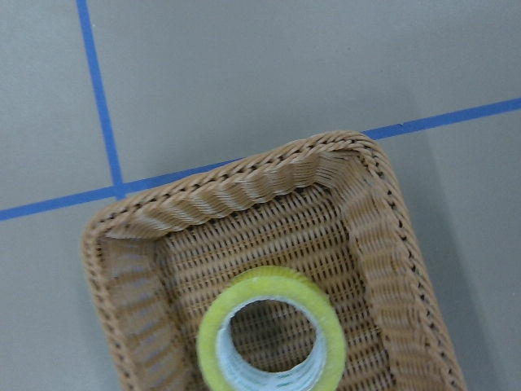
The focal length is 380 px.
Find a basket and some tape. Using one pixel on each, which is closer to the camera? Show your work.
Basket: at (313, 205), depth ≈ 36.5 cm
Tape: at (226, 372), depth ≈ 31.4 cm
Depths: 31.4 < 36.5
Closer to the camera: tape
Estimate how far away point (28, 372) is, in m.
0.381
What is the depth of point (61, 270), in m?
0.386
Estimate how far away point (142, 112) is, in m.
0.392
